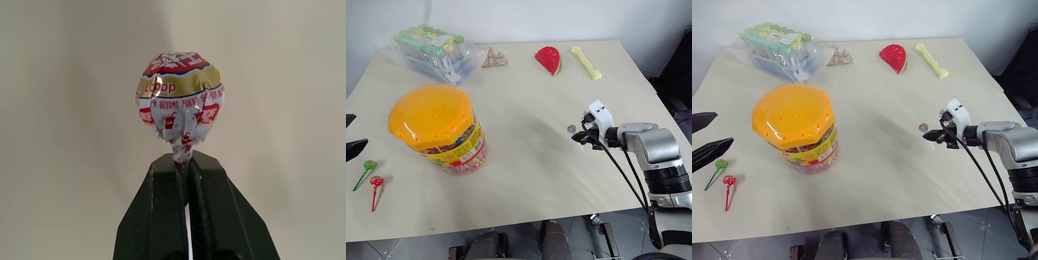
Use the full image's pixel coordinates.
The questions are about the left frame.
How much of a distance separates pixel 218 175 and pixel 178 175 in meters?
0.01

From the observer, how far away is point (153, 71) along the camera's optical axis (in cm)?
8.5

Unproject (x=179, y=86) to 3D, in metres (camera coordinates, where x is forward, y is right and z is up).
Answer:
(0.081, 0.002, 0.012)

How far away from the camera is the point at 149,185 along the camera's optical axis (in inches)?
3.07

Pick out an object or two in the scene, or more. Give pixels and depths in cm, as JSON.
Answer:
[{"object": "wrapped lollipop", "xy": [179, 106], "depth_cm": 8.2}]

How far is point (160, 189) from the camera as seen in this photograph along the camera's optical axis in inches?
2.95

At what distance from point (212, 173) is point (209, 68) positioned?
0.03 metres

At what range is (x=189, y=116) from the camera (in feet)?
0.27

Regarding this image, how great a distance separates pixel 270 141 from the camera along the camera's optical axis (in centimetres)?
12.9

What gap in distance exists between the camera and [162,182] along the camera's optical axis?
78 millimetres

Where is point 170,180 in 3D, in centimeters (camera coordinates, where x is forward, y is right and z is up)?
(7.8, -0.1, -1.4)

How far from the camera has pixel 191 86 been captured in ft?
0.27

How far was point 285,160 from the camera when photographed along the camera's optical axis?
5.04 inches
